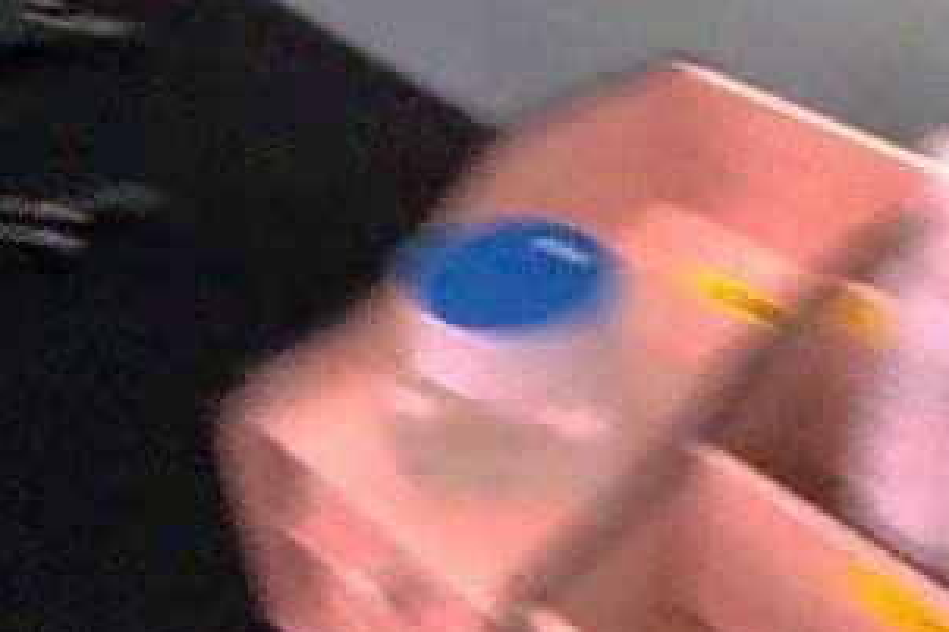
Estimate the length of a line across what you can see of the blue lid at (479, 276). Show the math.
True span ~ 5.4 cm
Edges: (397, 276), (620, 276)
Apparent span = 620 - 397 = 223 px
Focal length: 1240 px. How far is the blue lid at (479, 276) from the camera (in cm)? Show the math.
Depth = focal length * true span / apparent span = 1240 * 5.4 / 223 = 30.0 cm
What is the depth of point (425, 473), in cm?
33.2
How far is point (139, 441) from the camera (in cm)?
46.7
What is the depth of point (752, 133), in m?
0.406
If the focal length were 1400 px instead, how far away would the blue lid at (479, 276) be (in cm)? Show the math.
Depth = focal length * true span / apparent span = 1400 * 5.4 / 223 = 33.9 cm
